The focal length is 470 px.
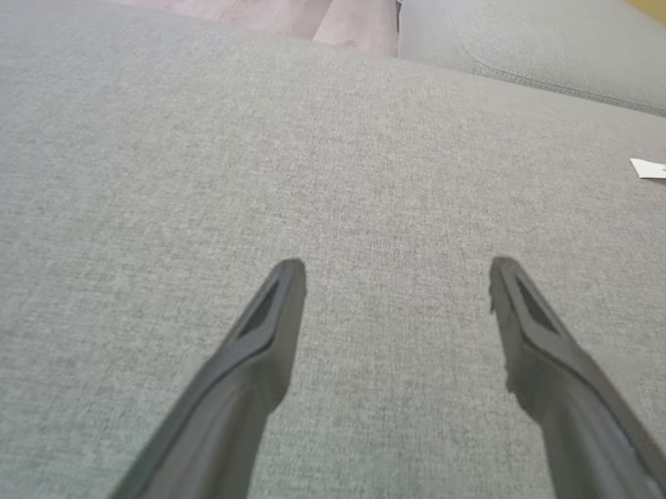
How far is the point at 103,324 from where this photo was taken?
0.154 m

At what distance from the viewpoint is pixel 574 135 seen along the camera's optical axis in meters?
0.291

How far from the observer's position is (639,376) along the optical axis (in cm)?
15.6

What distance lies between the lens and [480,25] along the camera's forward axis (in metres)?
0.629

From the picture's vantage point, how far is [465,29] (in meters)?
0.634

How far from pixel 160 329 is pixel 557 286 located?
148 millimetres

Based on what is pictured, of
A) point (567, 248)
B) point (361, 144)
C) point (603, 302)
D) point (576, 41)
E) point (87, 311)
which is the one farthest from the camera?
point (576, 41)

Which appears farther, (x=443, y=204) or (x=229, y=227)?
(x=443, y=204)

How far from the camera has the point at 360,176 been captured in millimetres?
222

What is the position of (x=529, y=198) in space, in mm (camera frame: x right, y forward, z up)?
(99, 224, 26)

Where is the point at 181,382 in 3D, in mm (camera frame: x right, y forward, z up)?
(-44, 143, -39)

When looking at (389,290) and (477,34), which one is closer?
(389,290)

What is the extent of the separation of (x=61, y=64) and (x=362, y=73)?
181 mm

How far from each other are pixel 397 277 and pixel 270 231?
0.053 m

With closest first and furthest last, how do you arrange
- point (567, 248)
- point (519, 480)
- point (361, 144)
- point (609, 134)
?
point (519, 480), point (567, 248), point (361, 144), point (609, 134)

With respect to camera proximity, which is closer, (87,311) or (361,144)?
(87,311)

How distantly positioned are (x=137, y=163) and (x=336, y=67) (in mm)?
173

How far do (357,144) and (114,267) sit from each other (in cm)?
12.9

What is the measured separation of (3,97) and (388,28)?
5.449 ft

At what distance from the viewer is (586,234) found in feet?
0.685

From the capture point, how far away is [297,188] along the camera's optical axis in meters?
0.210

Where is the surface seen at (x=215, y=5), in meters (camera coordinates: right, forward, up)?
(-0.386, 1.565, 0.810)

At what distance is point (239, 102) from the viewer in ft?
0.865
